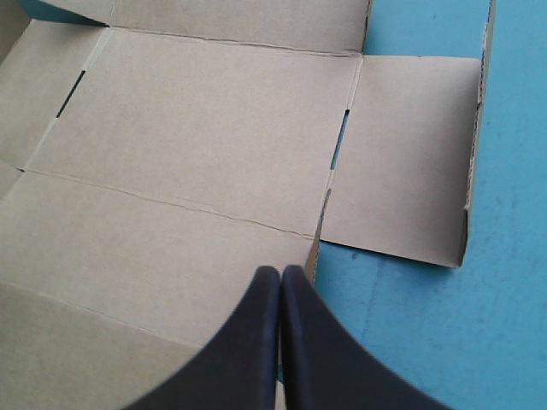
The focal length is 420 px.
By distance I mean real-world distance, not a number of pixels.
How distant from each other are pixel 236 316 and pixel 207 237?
254 millimetres

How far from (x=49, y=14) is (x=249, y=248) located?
35.6 cm

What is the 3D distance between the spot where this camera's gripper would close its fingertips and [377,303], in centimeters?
20.1

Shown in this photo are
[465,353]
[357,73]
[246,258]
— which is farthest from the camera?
[357,73]

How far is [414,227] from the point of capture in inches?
12.68

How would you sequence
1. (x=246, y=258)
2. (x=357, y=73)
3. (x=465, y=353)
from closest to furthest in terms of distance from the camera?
(x=465, y=353), (x=246, y=258), (x=357, y=73)

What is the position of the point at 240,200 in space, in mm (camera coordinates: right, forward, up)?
(-27, 351, -13)

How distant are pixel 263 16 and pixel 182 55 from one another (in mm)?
91

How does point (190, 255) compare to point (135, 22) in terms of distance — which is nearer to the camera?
point (190, 255)

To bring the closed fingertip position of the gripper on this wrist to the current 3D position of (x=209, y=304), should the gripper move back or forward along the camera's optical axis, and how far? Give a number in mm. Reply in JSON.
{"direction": "forward", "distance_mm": 194}

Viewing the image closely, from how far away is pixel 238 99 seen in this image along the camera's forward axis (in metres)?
0.40

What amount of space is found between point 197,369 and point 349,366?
0.03 metres

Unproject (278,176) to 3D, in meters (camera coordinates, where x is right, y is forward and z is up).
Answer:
(0.005, 0.356, 0.007)

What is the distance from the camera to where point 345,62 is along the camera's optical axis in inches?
15.67

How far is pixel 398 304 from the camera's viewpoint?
30.0cm

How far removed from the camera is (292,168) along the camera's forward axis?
1.174ft

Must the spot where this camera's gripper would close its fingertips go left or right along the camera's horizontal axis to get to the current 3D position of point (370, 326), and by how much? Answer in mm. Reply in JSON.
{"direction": "right", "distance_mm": 67}

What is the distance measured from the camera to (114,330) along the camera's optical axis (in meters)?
0.32

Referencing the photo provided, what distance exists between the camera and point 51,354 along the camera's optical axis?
31.3 centimetres

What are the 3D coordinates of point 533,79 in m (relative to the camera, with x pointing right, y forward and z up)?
(0.221, 0.362, 0.089)

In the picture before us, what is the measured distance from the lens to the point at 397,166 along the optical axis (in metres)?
0.35

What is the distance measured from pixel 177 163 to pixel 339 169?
142mm

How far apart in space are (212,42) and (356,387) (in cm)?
41.5

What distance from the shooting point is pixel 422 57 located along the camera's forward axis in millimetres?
388

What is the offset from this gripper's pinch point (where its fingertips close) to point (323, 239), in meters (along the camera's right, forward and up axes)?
(0.038, 0.204, -0.010)

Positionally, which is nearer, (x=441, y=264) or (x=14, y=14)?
(x=441, y=264)

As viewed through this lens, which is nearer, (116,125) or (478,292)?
(478,292)
